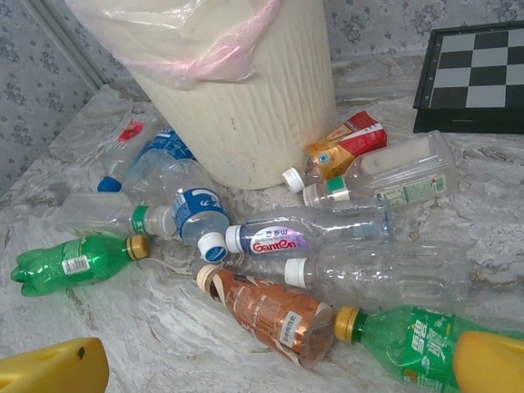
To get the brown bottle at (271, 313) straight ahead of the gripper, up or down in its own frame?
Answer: down
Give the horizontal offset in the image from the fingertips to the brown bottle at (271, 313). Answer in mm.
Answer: left: 5 mm
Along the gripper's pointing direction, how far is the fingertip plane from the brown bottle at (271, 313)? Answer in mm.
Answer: 176 mm
